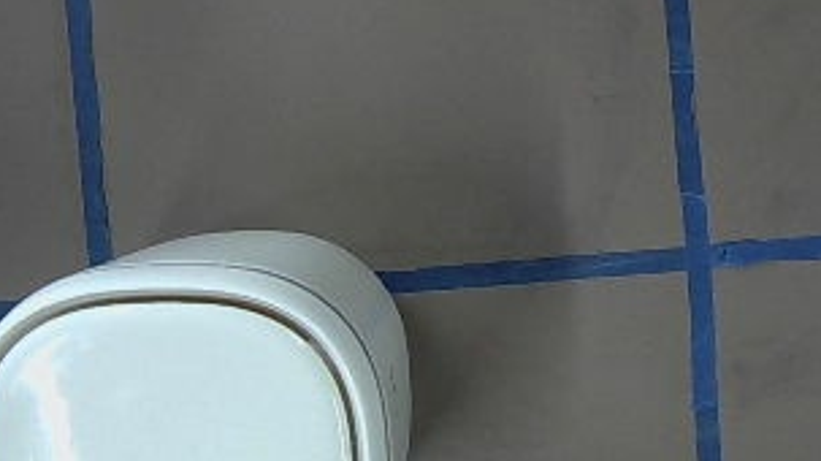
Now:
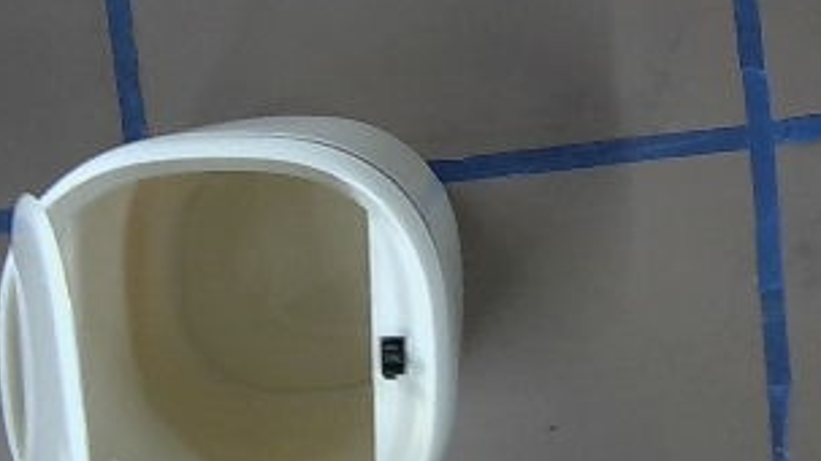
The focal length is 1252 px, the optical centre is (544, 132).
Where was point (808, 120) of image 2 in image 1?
[744, 245]
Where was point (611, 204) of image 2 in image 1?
[553, 319]
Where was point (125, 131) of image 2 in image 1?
[89, 234]
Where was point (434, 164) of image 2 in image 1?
[386, 275]
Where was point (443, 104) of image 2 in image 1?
[395, 218]
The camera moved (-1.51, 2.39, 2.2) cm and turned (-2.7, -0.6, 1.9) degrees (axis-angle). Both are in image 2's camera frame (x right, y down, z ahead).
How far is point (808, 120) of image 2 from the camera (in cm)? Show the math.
In image 1: (744, 245)
Lens distortion: small
With the camera's turn undone = (744, 245) rotated by (2.7, 0.6, -1.9) degrees = (760, 179)
Parallax in y = 179 - 120 = 59 px
Pixels from centre = 179 - 132 = 47 px
Depth = (focal length * move down - pixels from centre * move ahead) / parallax = (1252 * 2.39 - 47 * 2.2) / 59 = (2992.28 - 103.4) / 59 = 2888.88 / 59 = 49.0 cm
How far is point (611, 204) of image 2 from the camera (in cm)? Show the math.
In image 1: (553, 319)
Lens distortion: small
With the camera's turn undone = (553, 319) rotated by (2.7, 0.6, -1.9) degrees = (571, 258)
Parallax in y = 258 - 204 = 54 px
Pixels from centre = 258 - 132 = 126 px
Depth = (focal length * move down - pixels from centre * move ahead) / parallax = (1252 * 2.39 - 126 * 2.2) / 54 = (2992.28 - 277.2) / 54 = 2715.08 / 54 = 50.3 cm
